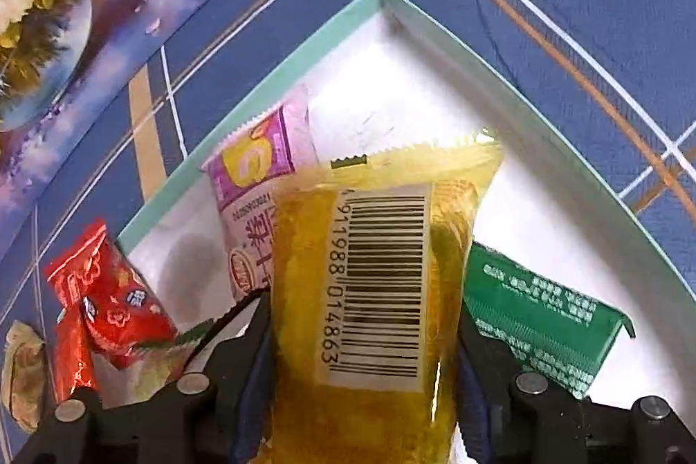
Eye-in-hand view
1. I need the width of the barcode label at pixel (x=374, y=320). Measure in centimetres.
2.2 cm
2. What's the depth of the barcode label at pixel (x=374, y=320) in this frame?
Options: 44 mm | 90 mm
90 mm
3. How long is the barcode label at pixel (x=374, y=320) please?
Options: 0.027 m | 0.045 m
0.045 m
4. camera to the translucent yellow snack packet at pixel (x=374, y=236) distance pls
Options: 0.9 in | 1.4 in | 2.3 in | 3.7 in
3.7 in
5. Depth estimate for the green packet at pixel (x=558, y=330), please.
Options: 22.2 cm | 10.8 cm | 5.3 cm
10.8 cm
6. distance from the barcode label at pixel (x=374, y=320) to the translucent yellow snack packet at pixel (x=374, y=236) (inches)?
0.7 in
